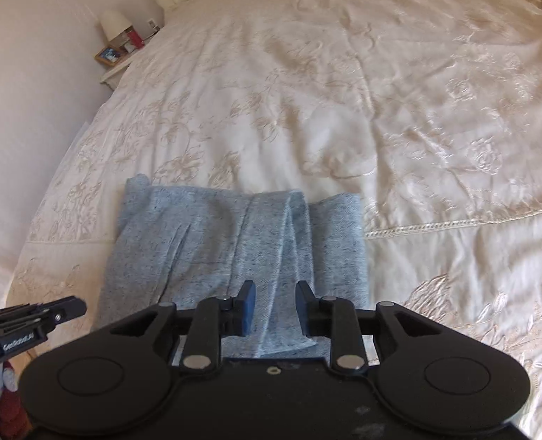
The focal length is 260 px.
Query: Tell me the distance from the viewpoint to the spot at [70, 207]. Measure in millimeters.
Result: approximately 456 mm
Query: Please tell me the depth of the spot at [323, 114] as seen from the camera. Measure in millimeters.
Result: approximately 321 mm
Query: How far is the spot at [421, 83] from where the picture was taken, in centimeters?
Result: approximately 29.5 cm
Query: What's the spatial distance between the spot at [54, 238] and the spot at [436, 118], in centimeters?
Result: approximately 73.2 cm
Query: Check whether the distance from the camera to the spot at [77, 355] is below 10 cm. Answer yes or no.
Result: yes
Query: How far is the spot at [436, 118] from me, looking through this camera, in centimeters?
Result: approximately 26.1 cm
